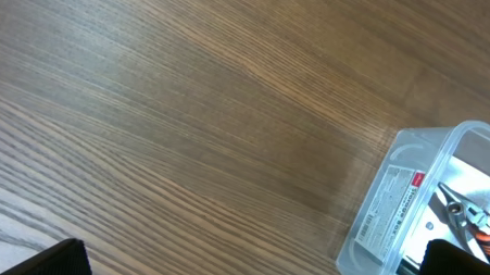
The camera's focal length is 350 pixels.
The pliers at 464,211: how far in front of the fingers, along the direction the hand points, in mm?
238 millimetres ahead.
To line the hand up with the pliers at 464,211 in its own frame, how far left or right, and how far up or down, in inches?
Go 9 inches to the right and 7 inches down.
